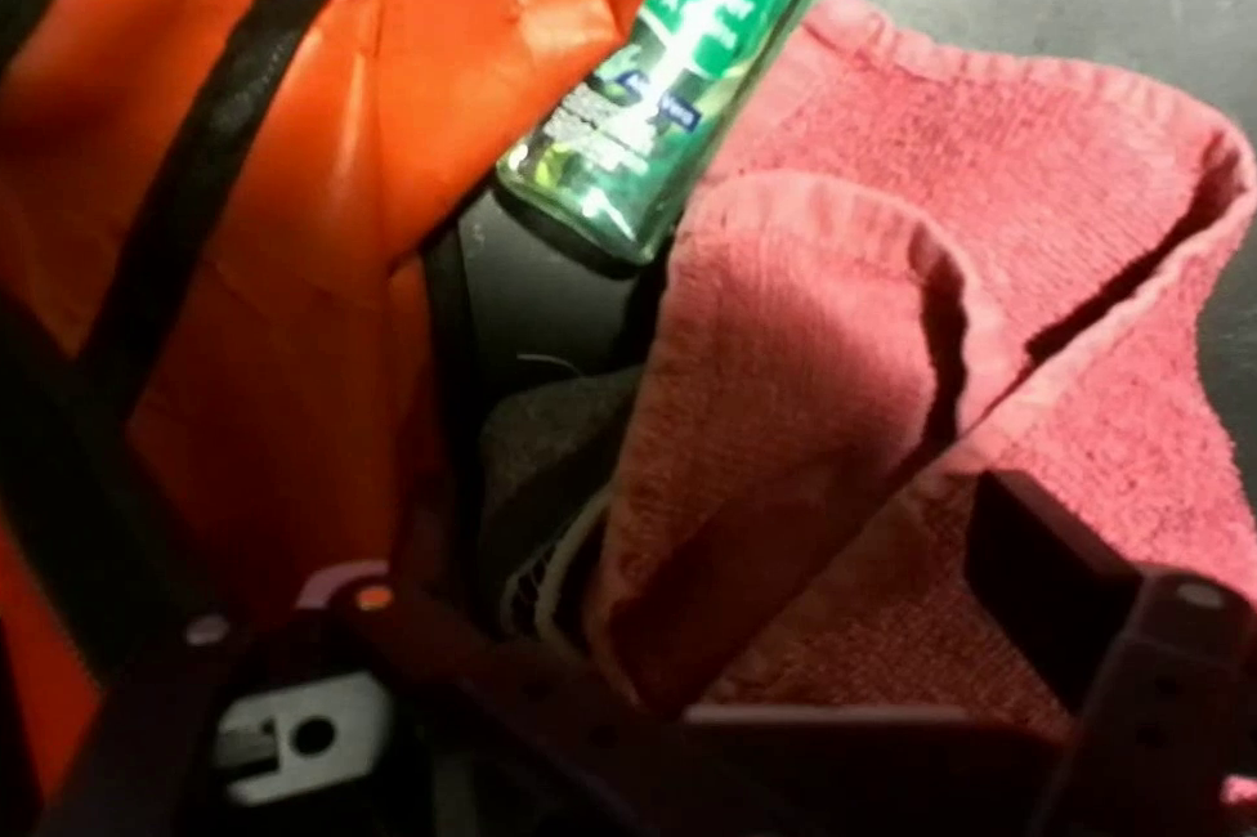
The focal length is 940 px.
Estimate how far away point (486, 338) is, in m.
0.219
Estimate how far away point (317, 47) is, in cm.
17.5
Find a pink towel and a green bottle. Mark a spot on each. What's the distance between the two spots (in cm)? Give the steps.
Pink towel: pixel (964, 229), depth ≈ 17.5 cm
Green bottle: pixel (608, 162), depth ≈ 19.3 cm
Gap in the image plane ≈ 6.7 cm
Depth gap = 19.3 − 17.5 = 1.8 cm
Distance = √(gap in the image plane² + depth gap²) = √(6.7² + 1.8²) = 6.9 cm
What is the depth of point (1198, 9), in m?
0.204
